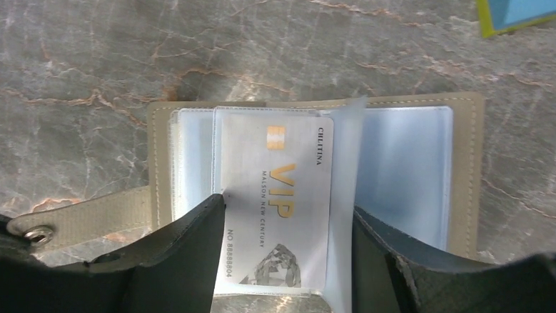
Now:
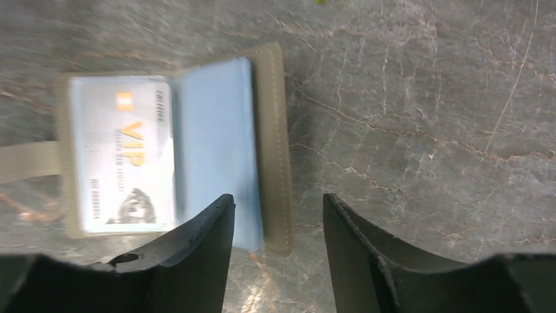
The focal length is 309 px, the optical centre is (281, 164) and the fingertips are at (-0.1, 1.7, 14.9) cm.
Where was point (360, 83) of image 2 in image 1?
[523, 148]
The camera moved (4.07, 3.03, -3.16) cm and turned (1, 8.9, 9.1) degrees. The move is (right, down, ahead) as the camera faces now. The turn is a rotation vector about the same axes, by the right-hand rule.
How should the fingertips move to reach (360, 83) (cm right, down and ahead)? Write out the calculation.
Match in image 1: (523, 148)
Lens distortion: small
Without the rotation = (523, 148) rotated by (-1, -8.9, -9.1) degrees = (449, 124)
Disparity in x = 449 - 360 = 89 px
Pixels from centre = 449 - 281 = 168 px
Depth = (focal length * move right - pixels from centre * move ahead) / disparity = (309 * 4.07 - 168 * (-3.16)) / 89 = (1257.63 - (-530.88)) / 89 = 1788.51 / 89 = 20.1 cm
Right of the camera = (x - centre x) * depth / focal length = (360 - 281) * 20.1 / 309 = 5.1 cm
Down from the camera = (y - centre y) * depth / focal length = (83 - 164) * 20.1 / 309 = -5.3 cm
Offset = (right, down, depth) - fingertips = (5.1, -5.3, 20.1) - (-0.1, 1.7, 14.9) = (5.2, -7.0, 5.2) cm
If I closed now, would that point be between the fingertips? no
